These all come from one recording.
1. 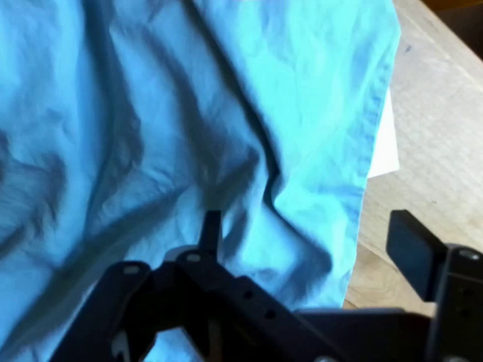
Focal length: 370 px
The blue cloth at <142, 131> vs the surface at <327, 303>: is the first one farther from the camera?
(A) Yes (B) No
(B)
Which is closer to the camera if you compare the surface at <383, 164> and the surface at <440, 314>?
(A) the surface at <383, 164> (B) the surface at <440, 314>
(B)
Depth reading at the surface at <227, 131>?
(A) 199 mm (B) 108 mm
(A)
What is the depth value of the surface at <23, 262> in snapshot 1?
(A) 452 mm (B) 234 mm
(B)
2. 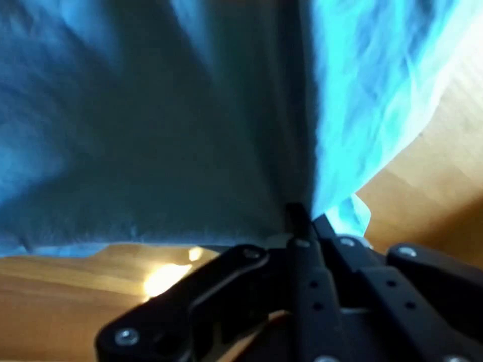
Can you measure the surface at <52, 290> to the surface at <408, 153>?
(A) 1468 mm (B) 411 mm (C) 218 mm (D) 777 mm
(B)
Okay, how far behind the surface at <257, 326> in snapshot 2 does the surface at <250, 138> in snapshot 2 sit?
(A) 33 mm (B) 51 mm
(B)
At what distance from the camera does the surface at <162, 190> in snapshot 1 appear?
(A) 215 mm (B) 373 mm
(A)
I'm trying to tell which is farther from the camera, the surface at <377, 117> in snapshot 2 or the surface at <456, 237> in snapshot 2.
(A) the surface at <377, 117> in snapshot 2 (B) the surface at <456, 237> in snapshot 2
(B)
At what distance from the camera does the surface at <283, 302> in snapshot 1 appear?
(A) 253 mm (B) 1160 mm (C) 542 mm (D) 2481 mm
(A)
